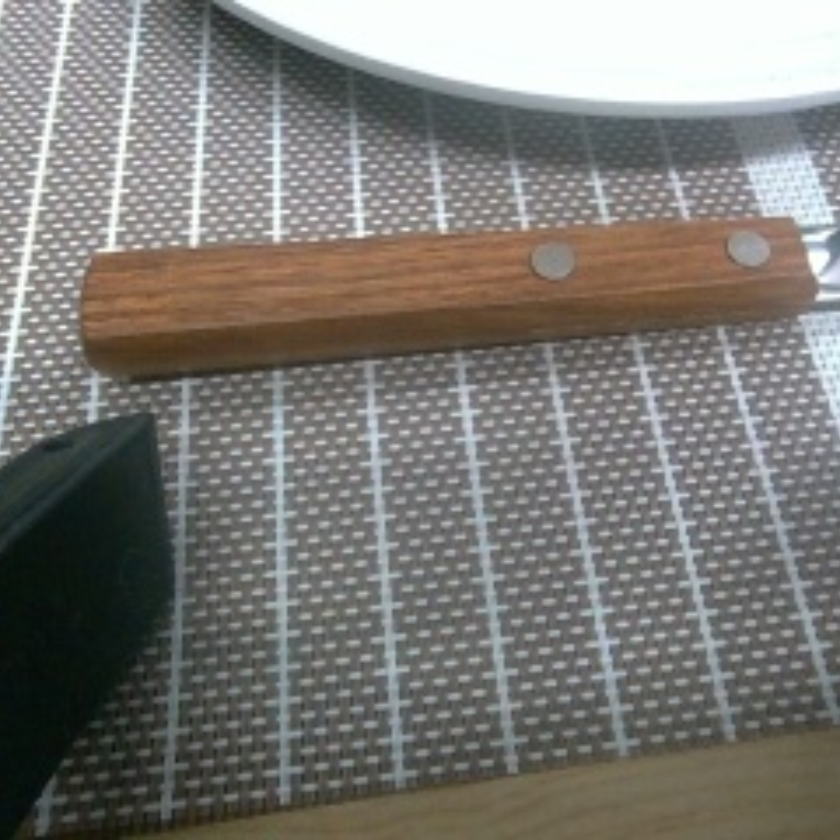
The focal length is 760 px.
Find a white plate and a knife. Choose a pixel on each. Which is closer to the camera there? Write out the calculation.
White plate: at (652, 57), depth ≈ 12.4 cm
Knife: at (218, 306), depth ≈ 9.5 cm
Comparison: 9.5 < 12.4
Closer to the camera: knife
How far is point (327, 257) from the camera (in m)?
0.10
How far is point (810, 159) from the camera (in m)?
0.12
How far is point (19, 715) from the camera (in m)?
0.06
